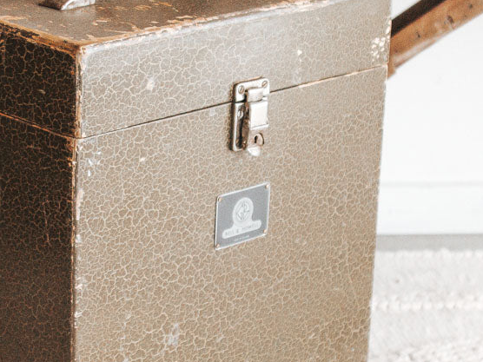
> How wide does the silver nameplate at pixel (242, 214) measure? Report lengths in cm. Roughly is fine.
Probably around 4cm.
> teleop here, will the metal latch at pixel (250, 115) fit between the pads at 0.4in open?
No.
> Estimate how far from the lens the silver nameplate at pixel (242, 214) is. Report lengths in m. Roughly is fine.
The depth is 1.35m.
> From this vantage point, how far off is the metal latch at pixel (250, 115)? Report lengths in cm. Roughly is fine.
Roughly 132cm from the viewpoint.
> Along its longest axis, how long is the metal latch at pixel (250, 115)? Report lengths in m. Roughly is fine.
Somewhere around 0.05m.
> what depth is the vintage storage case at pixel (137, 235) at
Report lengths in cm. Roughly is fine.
About 129cm from the camera.
